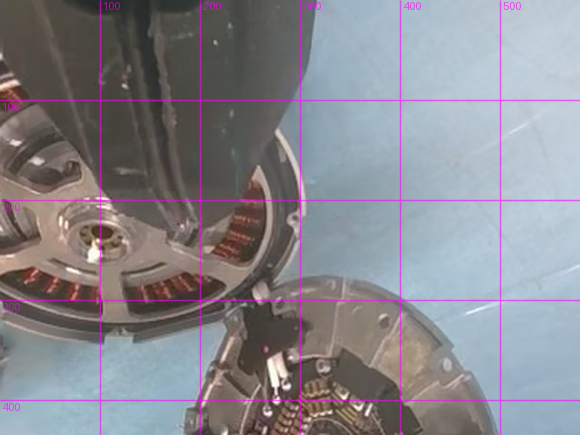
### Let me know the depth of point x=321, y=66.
~0.161 meters.

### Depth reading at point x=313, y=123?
~0.172 meters.

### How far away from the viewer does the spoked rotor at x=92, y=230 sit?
~0.148 meters.

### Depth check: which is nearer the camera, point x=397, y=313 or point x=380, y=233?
Point x=397, y=313.

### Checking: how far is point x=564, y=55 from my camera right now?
~0.165 meters.

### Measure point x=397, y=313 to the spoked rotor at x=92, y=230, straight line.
~0.073 meters.

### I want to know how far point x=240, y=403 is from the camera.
~0.166 meters.

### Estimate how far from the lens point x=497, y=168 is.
~0.188 meters.

